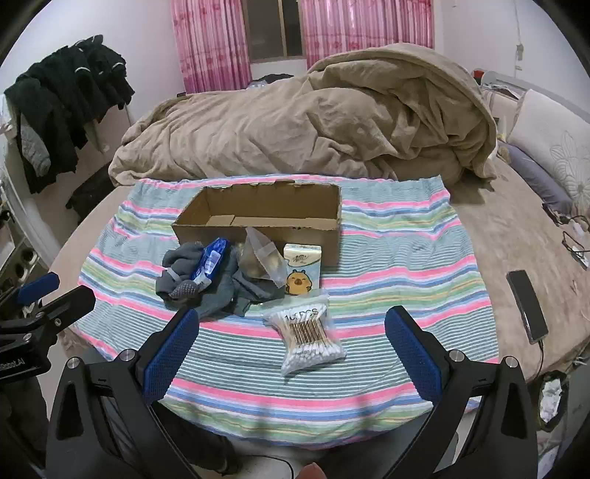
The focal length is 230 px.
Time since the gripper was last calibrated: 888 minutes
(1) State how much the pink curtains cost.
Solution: I can't tell what the curtains cost from the photo.
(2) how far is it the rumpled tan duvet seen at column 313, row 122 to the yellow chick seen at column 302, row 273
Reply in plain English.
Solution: Taking depth into account, the rumpled tan duvet seen at column 313, row 122 and the yellow chick seen at column 302, row 273 are 0.357m apart.
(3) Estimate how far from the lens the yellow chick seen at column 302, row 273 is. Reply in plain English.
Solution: From the lens, the yellow chick seen at column 302, row 273 is about 0.284m away.
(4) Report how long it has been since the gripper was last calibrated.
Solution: It has been 888 minutes since the gripper was last calibrated.
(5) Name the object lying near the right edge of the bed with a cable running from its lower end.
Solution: It is a black smartphone.
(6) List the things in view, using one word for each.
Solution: Box, blanket, curtains, phone, jackets, pillow, glasses, packet, swabs, window
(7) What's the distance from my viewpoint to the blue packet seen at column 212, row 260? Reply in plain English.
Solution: In camera coordinates, the blue packet seen at column 212, row 260 has a depth of 0.267m.
